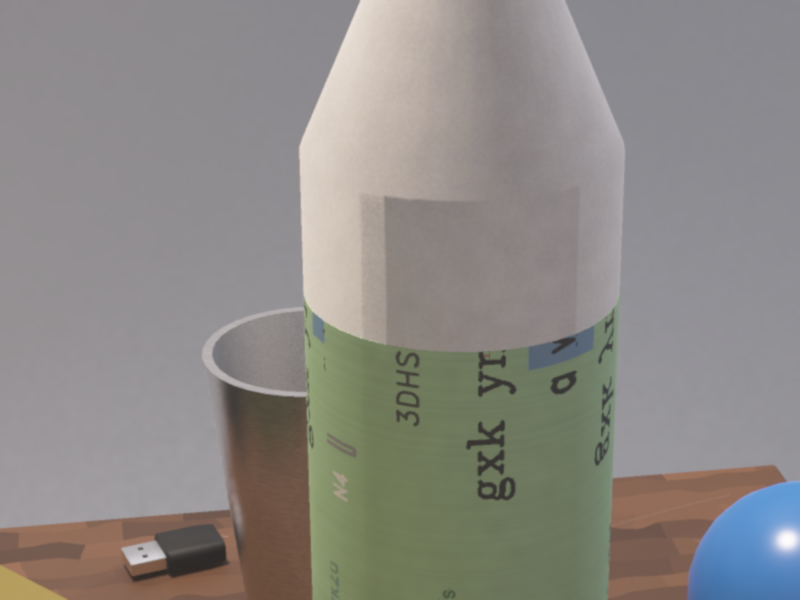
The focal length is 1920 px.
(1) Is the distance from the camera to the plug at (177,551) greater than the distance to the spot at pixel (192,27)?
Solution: nope
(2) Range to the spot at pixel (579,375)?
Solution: 0.44m
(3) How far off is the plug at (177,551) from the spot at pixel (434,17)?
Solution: 0.27m
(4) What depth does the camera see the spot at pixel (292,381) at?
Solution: 0.62m
